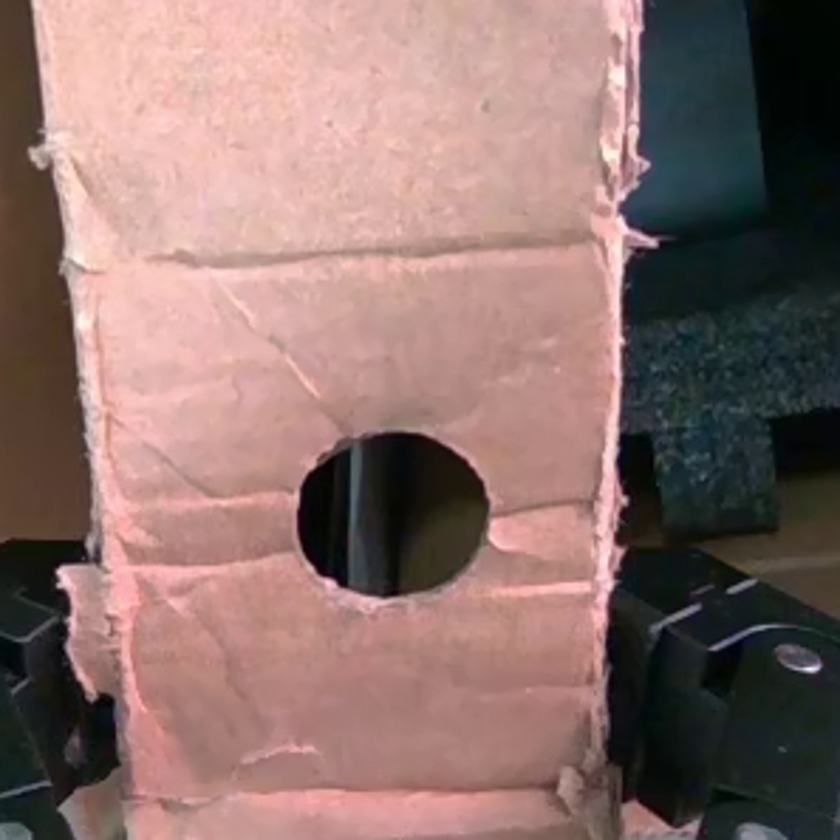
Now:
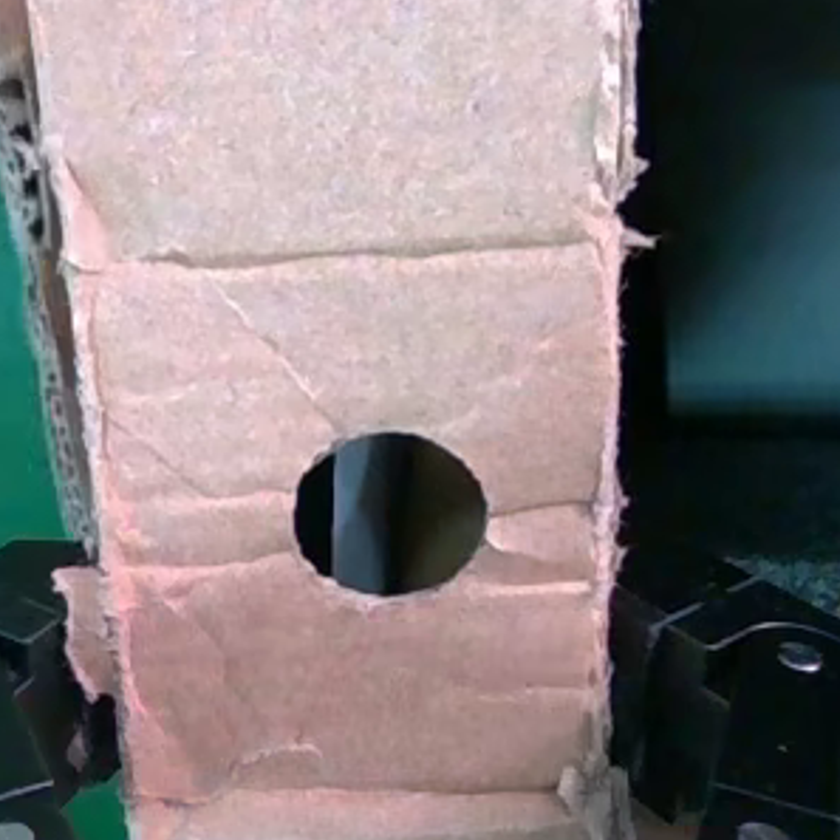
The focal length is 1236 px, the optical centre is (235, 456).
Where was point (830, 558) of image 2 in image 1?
hidden
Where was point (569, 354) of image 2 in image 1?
moved
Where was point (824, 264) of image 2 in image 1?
hidden
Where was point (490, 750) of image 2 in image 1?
moved
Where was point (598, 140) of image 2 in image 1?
moved
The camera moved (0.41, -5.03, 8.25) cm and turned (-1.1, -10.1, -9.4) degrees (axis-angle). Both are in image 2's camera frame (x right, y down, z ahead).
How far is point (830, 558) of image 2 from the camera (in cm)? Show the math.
In image 1: hidden, so can't triangulate
Depth by eye ≈ 31.0 cm
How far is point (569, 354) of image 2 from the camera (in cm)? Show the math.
In image 1: it moved, so can't triangulate
Depth by eye ≈ 11.4 cm
